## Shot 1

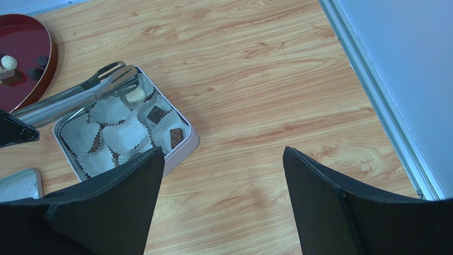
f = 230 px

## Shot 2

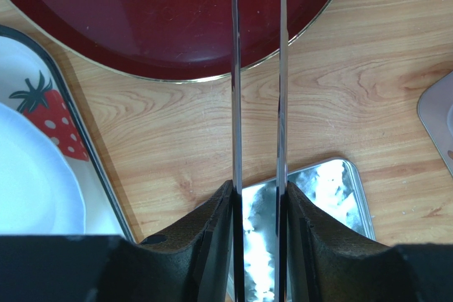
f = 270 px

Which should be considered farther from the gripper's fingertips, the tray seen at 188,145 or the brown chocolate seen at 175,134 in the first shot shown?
brown chocolate
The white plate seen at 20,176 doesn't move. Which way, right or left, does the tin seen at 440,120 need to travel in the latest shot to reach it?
left
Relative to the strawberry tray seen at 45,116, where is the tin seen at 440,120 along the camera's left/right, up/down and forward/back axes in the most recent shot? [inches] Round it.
14 to the right / 0 down / 1 back
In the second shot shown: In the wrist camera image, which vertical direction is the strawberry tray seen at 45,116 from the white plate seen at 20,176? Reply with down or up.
up
